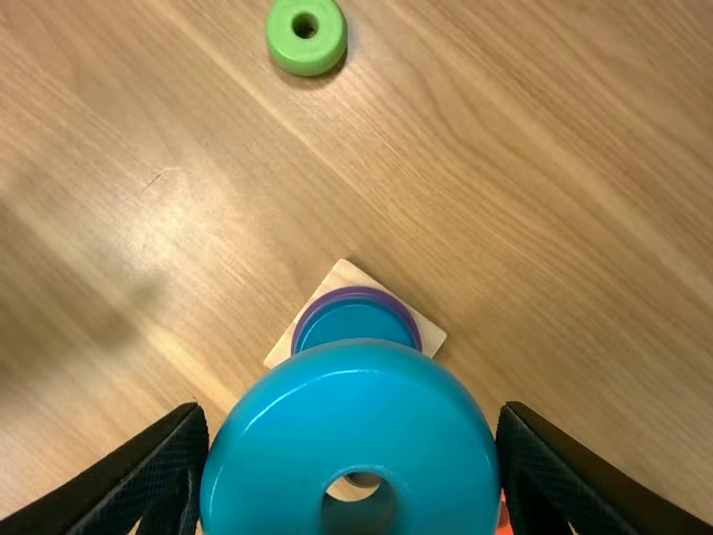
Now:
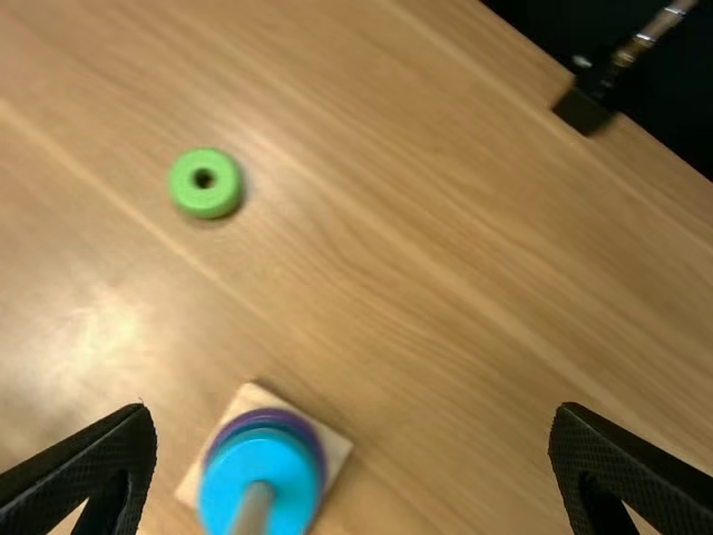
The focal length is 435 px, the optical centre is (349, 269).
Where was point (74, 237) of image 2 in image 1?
[162, 89]
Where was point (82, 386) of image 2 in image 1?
[172, 246]
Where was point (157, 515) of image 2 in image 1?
[243, 380]
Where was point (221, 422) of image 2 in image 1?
[311, 298]
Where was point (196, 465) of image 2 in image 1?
[284, 337]
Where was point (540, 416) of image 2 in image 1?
[657, 333]
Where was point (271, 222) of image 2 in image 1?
[375, 85]
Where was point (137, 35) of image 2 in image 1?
out of view
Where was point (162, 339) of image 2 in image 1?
[252, 206]
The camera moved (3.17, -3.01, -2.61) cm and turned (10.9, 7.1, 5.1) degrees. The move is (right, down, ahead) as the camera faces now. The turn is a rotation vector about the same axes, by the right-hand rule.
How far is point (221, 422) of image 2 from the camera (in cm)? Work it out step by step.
Match in image 1: (311, 298)
Lens distortion: small
Corrected for the turn = (311, 298) rotated by (-10.9, -7.1, -5.1) degrees = (260, 391)
Disparity in x = 260 - 221 = 39 px
Pixels from centre = 260 - 349 = -89 px
Depth = (focal length * move right - pixels from centre * move ahead) / disparity = (435 * 3.17 - (-89) * (-2.61)) / 39 = (1378.95 - 232.29) / 39 = 1146.66 / 39 = 29.4 cm
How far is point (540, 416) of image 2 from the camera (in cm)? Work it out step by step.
Match in image 1: (657, 333)
Lens distortion: small
Corrected for the turn = (657, 333) rotated by (-10.9, -7.1, -5.1) degrees = (600, 388)
Disparity in x = 600 - 540 = 60 px
Pixels from centre = 600 - 349 = 251 px
Depth = (focal length * move right - pixels from centre * move ahead) / disparity = (435 * 3.17 - 251 * (-2.61)) / 60 = (1378.95 - (-655.11)) / 60 = 2034.06 / 60 = 33.9 cm
